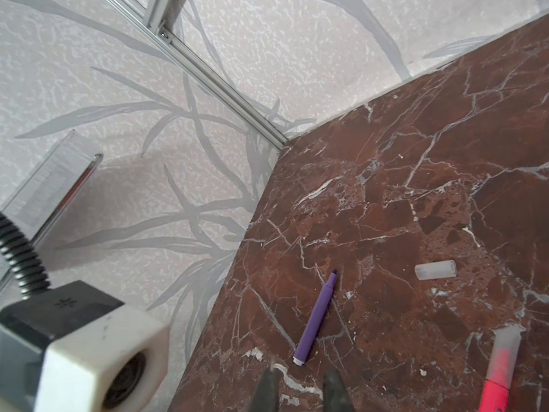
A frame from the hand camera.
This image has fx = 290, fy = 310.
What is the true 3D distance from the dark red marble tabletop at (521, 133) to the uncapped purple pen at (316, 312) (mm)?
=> About 302 mm, straight-line.
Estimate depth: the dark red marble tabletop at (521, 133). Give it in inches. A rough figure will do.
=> It's 11 in away.
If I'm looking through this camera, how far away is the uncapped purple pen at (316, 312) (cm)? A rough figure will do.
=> It's roughly 38 cm from the lens.
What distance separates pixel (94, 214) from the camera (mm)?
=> The camera is 610 mm from pixel (94, 214).
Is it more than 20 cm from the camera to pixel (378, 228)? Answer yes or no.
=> yes
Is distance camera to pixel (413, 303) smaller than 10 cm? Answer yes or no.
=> no
